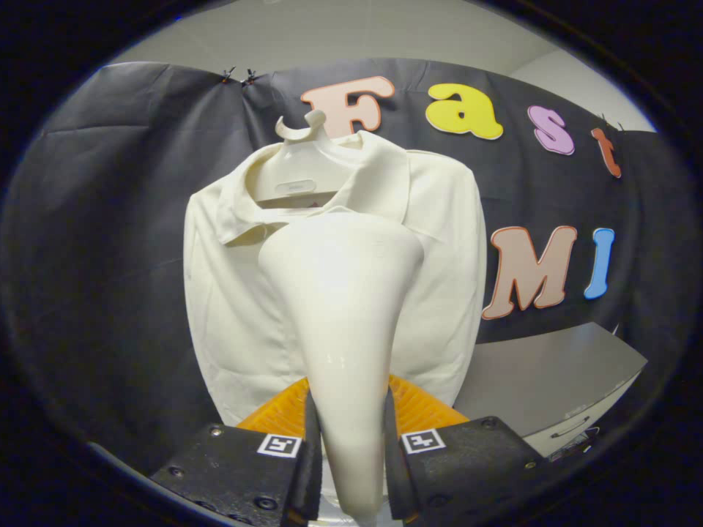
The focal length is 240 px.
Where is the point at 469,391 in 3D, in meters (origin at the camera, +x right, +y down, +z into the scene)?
(0.202, 0.251, 0.307)

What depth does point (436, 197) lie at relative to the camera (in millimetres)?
232

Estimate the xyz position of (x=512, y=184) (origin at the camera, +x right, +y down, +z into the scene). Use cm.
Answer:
(44.1, -25.6, 50.2)

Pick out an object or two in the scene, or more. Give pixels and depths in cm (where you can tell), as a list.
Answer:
- pale hanger (300,132)
- cream collared shirt (231,307): 25.8 cm
- grey cabinet (538,380)
- cream-white garment steamer (344,307)

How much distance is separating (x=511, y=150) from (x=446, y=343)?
0.64m

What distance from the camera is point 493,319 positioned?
601 mm

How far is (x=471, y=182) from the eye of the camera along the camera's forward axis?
0.763 feet

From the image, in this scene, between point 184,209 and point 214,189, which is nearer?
point 214,189

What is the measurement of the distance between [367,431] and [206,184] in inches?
25.22

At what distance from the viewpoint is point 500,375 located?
0.33 metres

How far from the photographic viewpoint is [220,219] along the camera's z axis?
24.2 centimetres

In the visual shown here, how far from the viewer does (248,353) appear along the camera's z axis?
0.26 metres

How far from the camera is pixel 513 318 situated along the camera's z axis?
58.9 centimetres

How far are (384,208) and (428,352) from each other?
0.604ft

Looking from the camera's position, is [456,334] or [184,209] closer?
[456,334]

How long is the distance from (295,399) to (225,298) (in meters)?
0.21

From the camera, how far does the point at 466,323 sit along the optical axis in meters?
0.23

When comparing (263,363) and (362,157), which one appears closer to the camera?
(362,157)
